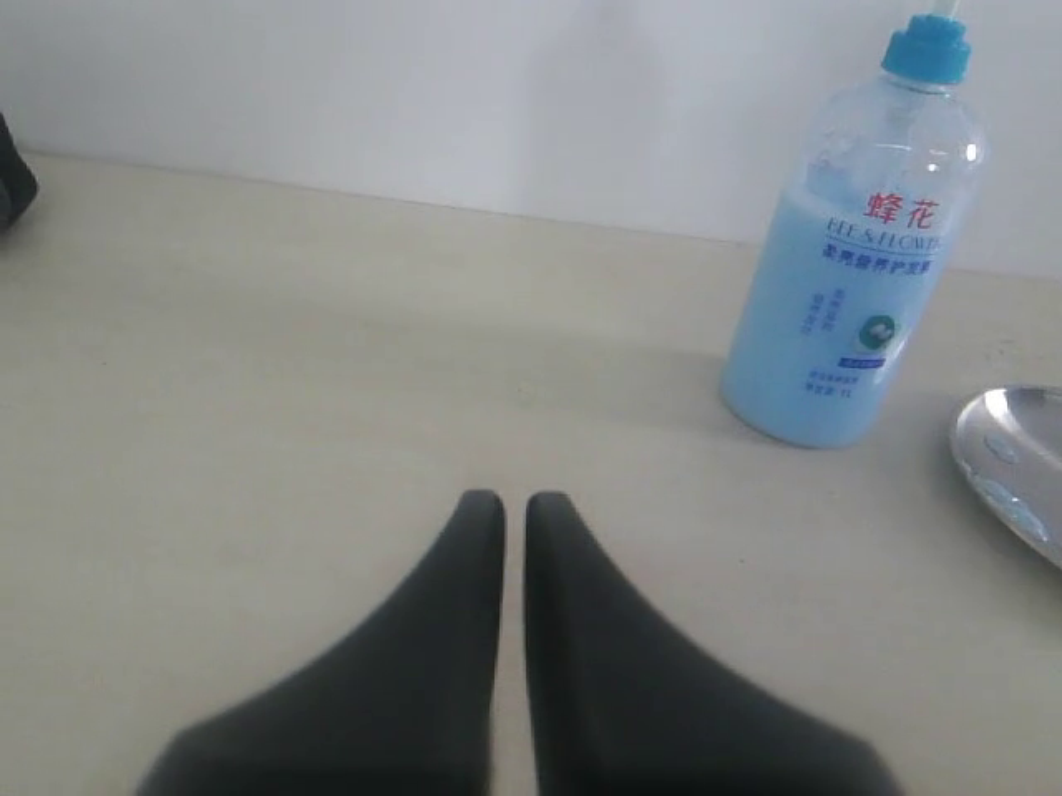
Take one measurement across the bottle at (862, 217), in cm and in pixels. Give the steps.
Physical span ≈ 8.2 cm
Opposite edges: (786, 186), (948, 252)
Span in the image = sqrt((948 - 786)^2 + (252 - 186)^2) = 175 px
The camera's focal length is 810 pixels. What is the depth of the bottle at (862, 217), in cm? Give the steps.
Depth = focal length * physical span / span in the image = 810 * 8.2 / 175 = 38.0 cm
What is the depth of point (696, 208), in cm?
67.7
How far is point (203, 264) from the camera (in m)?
0.549
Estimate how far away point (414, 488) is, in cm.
39.0
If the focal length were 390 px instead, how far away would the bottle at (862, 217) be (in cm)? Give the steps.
Depth = focal length * physical span / span in the image = 390 * 8.2 / 175 = 18.3 cm
